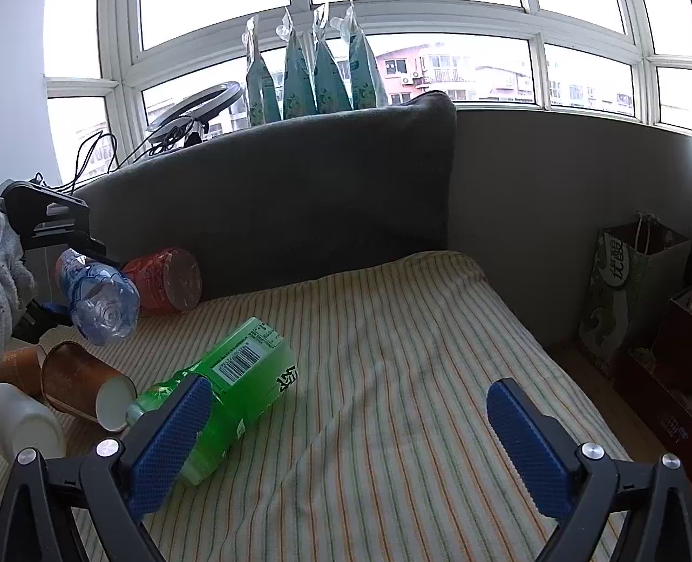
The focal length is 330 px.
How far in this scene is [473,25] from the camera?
886mm

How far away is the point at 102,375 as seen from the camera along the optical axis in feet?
0.685

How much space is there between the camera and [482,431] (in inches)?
7.04

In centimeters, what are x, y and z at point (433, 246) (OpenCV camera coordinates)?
(12.0, -4.8, 44.4)

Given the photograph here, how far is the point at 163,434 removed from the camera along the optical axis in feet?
0.237

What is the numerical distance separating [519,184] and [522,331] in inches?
9.87

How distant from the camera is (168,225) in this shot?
0.396m

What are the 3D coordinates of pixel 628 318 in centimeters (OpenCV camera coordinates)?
(45.8, 5.9, 39.1)

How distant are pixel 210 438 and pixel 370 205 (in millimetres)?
325

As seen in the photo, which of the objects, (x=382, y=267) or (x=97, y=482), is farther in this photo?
(x=382, y=267)

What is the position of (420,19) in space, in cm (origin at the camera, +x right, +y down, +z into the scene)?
(26.2, -91.9, 88.1)

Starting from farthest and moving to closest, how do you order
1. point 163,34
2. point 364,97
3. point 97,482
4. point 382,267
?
point 163,34 > point 364,97 > point 382,267 > point 97,482

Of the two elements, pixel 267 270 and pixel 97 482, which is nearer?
pixel 97 482

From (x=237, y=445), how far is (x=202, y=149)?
1.122 feet

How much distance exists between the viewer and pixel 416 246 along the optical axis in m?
0.440

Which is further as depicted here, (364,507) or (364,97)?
(364,97)

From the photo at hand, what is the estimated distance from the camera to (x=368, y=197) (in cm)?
40.5

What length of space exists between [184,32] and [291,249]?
3.667ft

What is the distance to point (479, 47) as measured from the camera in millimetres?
968

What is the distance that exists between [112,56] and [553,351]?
164.9 cm

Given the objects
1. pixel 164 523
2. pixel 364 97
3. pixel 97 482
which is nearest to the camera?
pixel 97 482

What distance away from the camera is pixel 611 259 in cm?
41.5

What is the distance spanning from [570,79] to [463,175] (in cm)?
123.8
